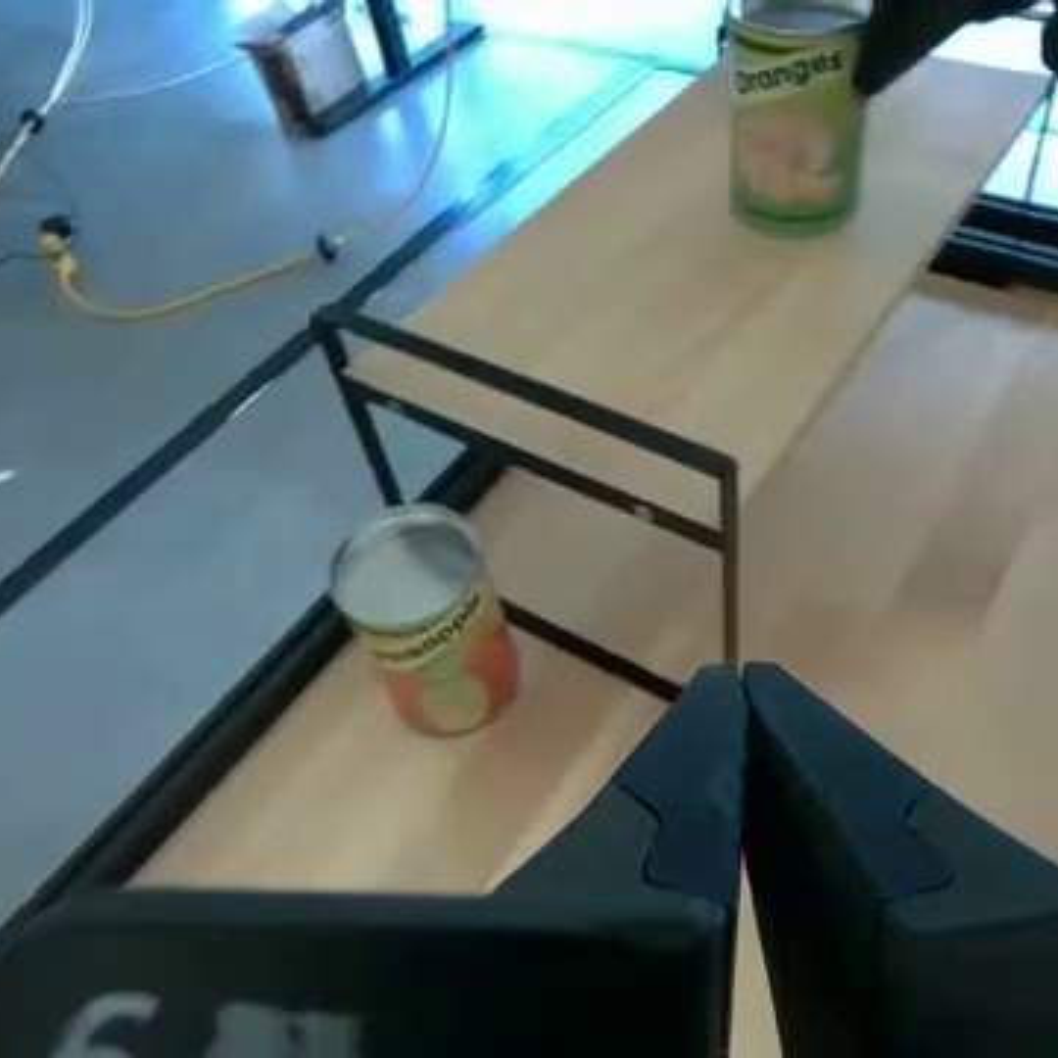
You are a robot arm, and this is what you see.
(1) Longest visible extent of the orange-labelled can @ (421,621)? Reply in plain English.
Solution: The span of the orange-labelled can @ (421,621) along its longest direction is 0.115 m.
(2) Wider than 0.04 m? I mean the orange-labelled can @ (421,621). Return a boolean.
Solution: True
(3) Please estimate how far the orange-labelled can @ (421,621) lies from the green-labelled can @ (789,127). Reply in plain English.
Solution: The actual distance between the orange-labelled can @ (421,621) and the green-labelled can @ (789,127) is close to 0.278 m.
